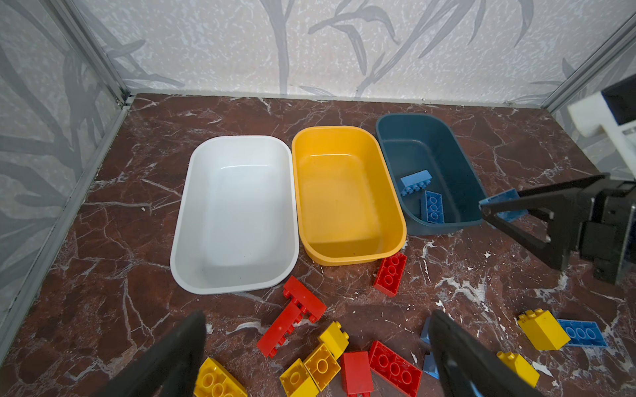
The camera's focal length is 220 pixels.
If the gripper were to line up with the blue lego at [431, 207], would it shift left or right? -> right
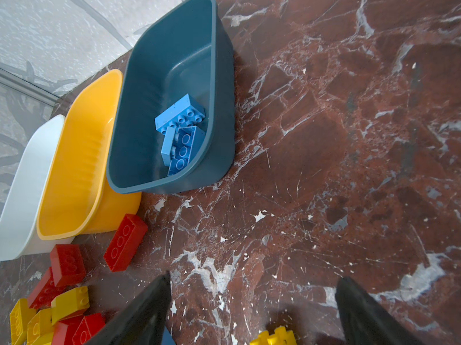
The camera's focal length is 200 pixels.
If the gripper were to line up with the cropped yellow brick at [70, 303], would it shift left or right? -> left
